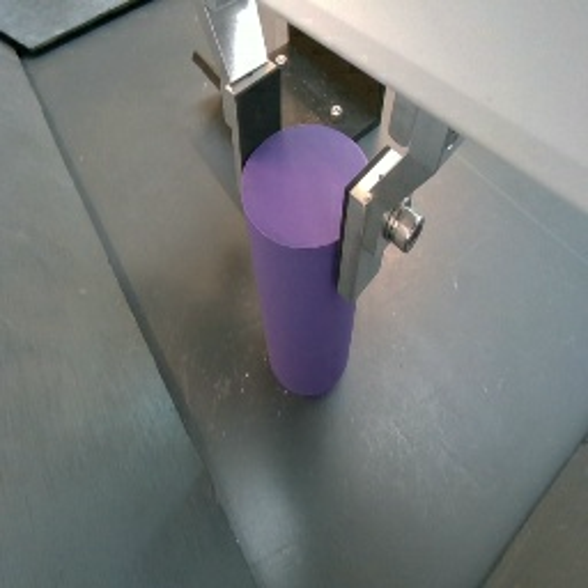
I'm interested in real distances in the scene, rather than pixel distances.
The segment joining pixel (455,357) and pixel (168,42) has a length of 356 millimeters.
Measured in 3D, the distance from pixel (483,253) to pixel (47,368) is 258 millimeters.
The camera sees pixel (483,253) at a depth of 238 millimeters.
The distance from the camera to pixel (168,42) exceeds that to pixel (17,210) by 152 millimeters.
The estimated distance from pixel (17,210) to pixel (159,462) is 154 millimeters.
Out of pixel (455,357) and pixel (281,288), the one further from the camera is pixel (455,357).
